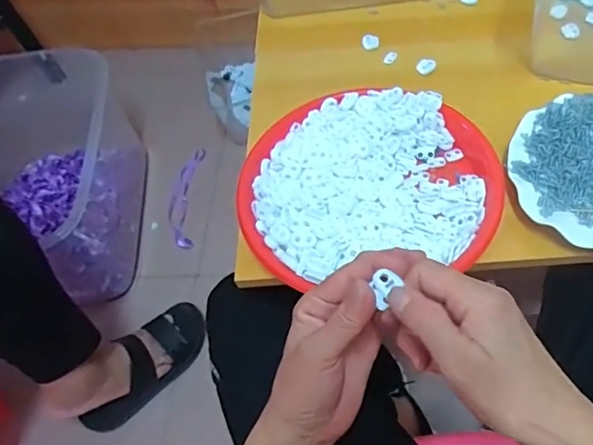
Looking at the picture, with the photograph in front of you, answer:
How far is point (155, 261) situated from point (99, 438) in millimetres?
328

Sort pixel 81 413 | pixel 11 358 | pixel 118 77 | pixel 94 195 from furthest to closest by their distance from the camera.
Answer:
pixel 118 77
pixel 94 195
pixel 81 413
pixel 11 358

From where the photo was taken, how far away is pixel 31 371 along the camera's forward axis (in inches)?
30.32

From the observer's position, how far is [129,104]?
1179 millimetres

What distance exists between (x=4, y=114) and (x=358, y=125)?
43.01 inches

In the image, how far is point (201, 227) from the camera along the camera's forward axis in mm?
1107

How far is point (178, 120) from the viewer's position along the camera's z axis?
1.264 meters

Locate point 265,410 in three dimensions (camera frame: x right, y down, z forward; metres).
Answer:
(-0.018, 0.121, 0.337)

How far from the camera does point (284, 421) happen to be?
321 mm

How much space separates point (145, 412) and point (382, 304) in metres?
0.738

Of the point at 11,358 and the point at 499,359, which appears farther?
the point at 11,358

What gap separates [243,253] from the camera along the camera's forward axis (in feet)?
1.598

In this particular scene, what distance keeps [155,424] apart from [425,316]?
780 millimetres

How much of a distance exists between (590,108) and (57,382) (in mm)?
797

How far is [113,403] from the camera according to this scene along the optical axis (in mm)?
884

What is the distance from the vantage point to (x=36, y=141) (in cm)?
149.3

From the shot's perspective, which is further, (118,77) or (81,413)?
(118,77)

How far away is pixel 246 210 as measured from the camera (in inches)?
18.96

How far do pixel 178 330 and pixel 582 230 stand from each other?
0.723 meters

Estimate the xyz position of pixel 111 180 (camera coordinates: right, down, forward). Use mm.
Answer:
(-344, -77, 1098)

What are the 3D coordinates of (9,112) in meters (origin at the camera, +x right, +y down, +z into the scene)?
(-0.630, -0.244, 1.340)

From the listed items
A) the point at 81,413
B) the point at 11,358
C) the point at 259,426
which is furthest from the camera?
the point at 81,413

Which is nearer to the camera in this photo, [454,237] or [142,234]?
[454,237]
